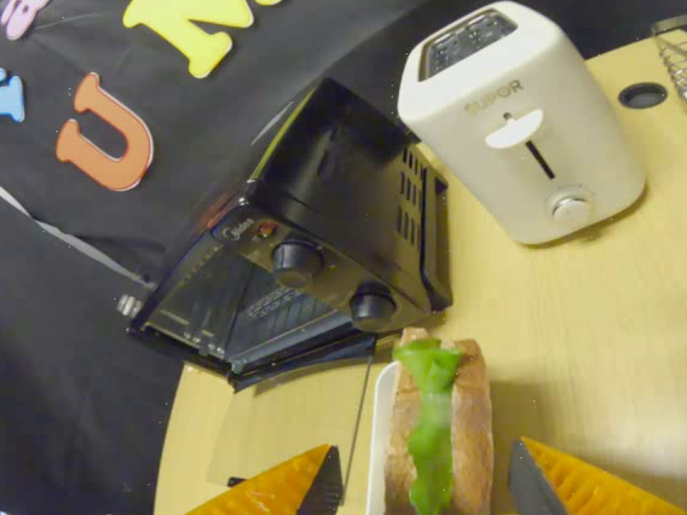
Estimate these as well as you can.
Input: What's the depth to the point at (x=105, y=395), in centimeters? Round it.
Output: 90 centimeters
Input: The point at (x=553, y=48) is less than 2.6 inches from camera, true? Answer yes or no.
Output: no
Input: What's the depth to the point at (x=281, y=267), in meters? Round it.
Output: 0.24 meters
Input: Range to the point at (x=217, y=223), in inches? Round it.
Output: 9 inches
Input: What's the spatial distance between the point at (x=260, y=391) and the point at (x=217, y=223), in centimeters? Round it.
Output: 33 centimeters
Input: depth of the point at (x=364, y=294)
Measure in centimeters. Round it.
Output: 27 centimeters
